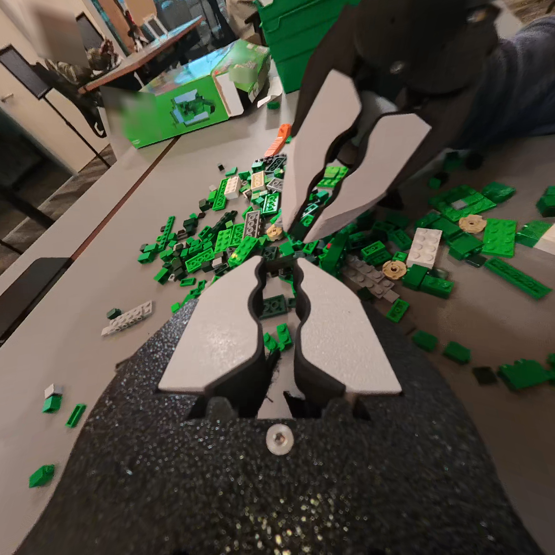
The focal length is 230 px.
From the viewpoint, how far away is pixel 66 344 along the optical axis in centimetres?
24.2

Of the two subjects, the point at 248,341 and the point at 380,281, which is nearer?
the point at 248,341

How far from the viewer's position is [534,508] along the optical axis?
0.310ft

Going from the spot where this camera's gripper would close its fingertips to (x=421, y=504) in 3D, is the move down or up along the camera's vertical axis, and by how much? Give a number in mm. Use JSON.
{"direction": "down", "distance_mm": 49}

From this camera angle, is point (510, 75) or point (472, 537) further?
point (510, 75)

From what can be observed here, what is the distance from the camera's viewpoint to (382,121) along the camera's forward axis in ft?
0.434

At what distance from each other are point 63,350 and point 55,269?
0.569 feet

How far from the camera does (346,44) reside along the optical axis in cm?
13.0

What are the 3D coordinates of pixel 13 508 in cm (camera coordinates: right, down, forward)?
(-18.3, 16.1, 16.2)

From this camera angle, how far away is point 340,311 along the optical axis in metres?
0.090

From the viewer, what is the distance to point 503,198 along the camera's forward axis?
17.3cm

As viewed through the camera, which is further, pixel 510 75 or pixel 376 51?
pixel 510 75

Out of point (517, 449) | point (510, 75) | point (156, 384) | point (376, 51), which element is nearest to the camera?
point (156, 384)

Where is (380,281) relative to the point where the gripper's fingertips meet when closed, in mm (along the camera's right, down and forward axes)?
(74, 11, 23)

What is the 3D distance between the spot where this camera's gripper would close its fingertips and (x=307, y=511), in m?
0.115

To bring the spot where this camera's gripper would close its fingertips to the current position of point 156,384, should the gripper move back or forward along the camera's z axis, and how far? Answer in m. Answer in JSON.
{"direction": "back", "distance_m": 0.080}

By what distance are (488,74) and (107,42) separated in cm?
311.7

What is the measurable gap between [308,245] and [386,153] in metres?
0.089

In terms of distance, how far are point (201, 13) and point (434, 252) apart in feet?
19.285

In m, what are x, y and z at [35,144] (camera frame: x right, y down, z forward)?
(-3.013, -1.657, 2.905)

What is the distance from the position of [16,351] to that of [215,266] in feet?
0.829

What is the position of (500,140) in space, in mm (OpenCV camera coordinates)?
(201, -124, 210)

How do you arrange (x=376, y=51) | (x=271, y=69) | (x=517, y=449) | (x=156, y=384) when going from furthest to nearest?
1. (x=271, y=69)
2. (x=376, y=51)
3. (x=517, y=449)
4. (x=156, y=384)

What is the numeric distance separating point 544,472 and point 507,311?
76 millimetres

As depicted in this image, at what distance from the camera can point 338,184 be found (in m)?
0.141

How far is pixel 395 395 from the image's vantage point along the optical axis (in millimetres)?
62

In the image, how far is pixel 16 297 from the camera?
1.093 feet
